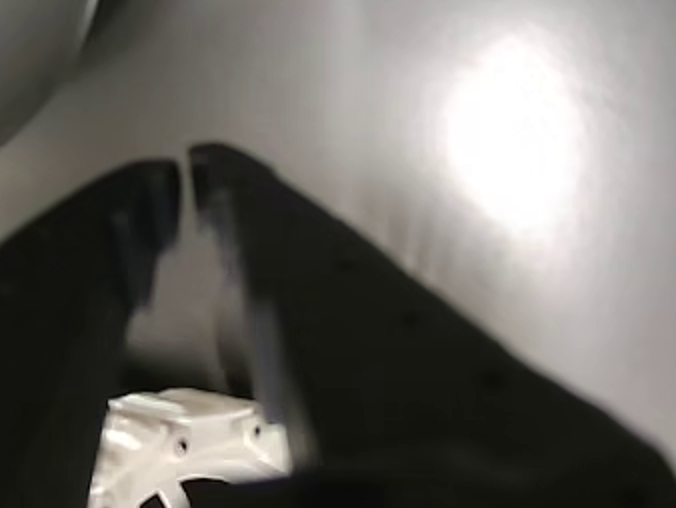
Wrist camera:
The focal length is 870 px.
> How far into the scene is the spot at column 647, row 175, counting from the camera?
5.3 inches.
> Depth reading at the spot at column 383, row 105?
6.2 inches.
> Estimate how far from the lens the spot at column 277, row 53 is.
6.4 inches.
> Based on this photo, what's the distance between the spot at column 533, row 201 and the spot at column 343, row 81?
1.6 inches.
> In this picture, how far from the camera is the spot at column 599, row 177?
5.5 inches.
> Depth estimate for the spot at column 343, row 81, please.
6.2 inches.
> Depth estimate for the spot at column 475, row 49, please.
5.5 inches.
